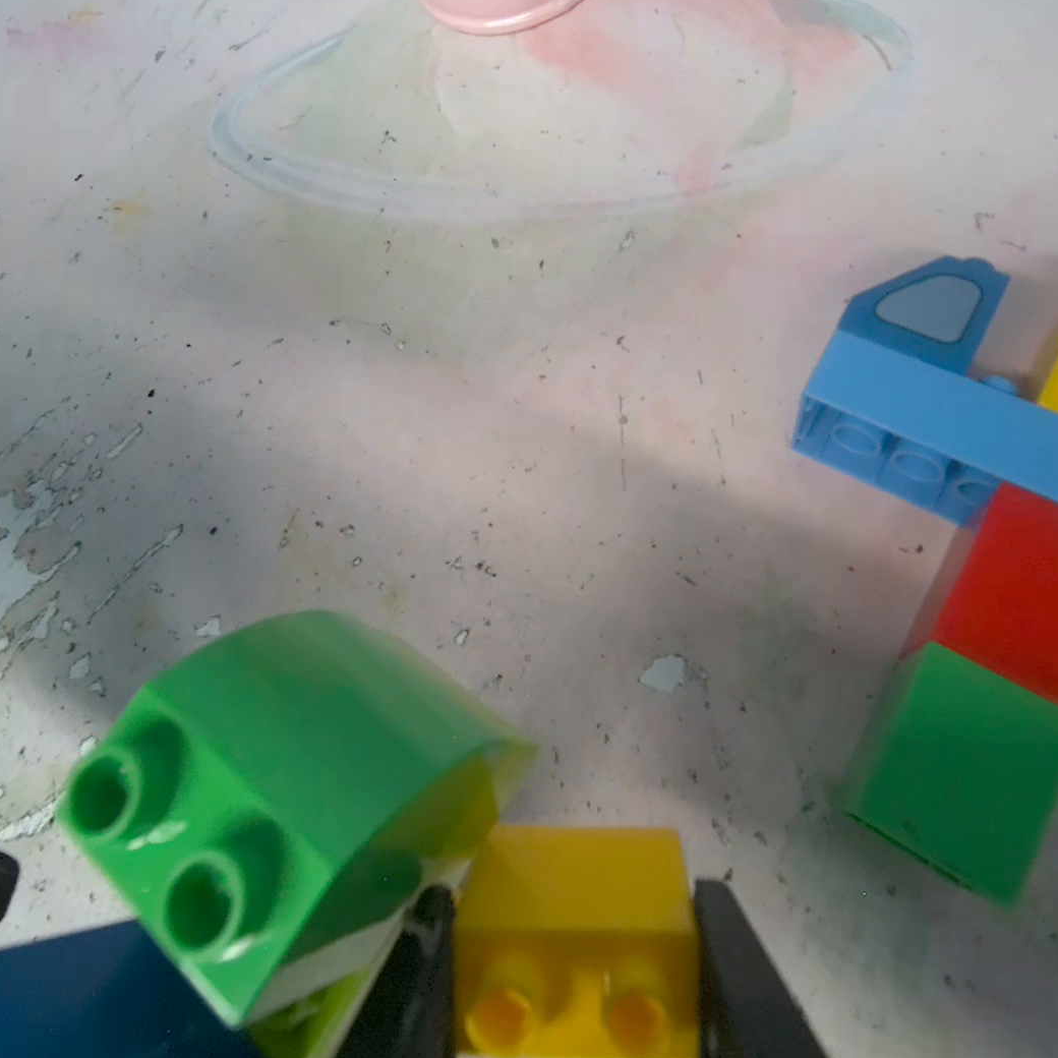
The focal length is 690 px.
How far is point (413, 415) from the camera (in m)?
0.236
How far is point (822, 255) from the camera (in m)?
0.222
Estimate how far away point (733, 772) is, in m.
0.180
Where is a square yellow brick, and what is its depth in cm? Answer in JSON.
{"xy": [574, 891], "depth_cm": 8.9}
